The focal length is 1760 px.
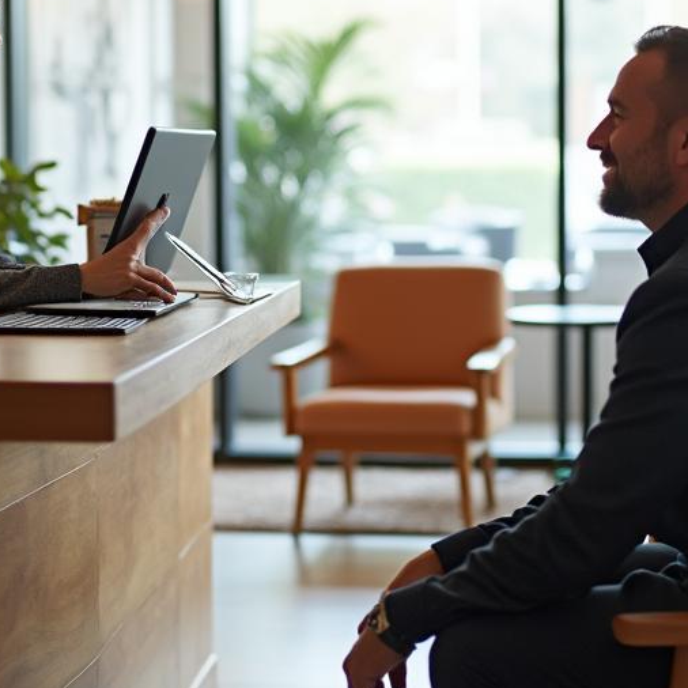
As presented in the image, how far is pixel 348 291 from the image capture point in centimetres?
601

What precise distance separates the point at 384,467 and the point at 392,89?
4.78 feet

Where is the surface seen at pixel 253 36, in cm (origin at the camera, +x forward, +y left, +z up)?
(681, 35, 120)

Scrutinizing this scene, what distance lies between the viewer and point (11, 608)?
2540 millimetres

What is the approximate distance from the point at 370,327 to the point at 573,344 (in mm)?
1138

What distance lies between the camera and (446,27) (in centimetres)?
675

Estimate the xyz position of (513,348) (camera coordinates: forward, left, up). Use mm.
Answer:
(6005, -573, -14)

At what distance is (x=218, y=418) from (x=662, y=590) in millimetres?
4715

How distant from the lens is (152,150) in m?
2.76

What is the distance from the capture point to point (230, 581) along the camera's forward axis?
508 cm

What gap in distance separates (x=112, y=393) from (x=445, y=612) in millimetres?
544

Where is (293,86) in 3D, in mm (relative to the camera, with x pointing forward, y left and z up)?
(6811, 198, 1005)

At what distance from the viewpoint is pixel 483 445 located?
572 cm

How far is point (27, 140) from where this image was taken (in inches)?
267

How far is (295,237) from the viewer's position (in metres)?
6.84

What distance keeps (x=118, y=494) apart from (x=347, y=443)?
2.47 m

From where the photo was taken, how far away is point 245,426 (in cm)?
695

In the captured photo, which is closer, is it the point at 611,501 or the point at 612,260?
the point at 611,501

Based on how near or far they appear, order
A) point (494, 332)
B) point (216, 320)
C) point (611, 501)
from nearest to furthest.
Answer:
point (611, 501)
point (216, 320)
point (494, 332)

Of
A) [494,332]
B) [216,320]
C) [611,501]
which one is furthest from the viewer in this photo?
[494,332]

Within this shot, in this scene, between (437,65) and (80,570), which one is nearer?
(80,570)

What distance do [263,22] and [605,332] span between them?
180cm
